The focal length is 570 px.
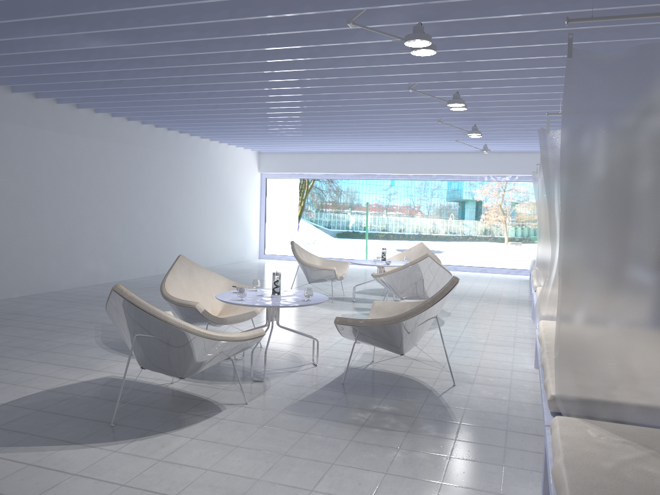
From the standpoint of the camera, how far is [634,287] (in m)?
2.28

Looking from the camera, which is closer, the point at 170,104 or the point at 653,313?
the point at 653,313

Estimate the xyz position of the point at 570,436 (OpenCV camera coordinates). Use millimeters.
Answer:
(857, 674, 2035)

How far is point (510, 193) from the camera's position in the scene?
42.9 feet

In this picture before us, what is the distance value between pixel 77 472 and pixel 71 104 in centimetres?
641

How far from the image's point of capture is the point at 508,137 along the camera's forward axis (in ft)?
30.6

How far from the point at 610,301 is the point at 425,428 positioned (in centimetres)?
128

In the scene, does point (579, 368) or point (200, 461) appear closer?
point (579, 368)

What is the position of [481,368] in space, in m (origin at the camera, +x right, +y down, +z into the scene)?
(1.16, 0.93, 4.39)

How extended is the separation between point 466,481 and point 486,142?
27.5 feet

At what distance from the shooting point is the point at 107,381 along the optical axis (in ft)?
12.4

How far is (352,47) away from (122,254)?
5.61 meters

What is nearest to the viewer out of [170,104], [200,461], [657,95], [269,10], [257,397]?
[657,95]

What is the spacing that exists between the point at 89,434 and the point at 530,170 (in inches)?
398

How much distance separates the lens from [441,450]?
2.85 m

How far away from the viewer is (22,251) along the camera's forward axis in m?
7.06

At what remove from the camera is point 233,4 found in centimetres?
388

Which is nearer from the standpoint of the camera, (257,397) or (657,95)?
(657,95)

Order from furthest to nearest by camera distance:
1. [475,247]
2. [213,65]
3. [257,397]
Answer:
[475,247], [213,65], [257,397]

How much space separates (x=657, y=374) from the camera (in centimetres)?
226

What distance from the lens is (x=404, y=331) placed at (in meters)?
3.74

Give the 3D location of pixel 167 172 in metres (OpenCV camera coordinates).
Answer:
(-2.79, -1.29, 9.80)

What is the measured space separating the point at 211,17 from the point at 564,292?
2.96 meters
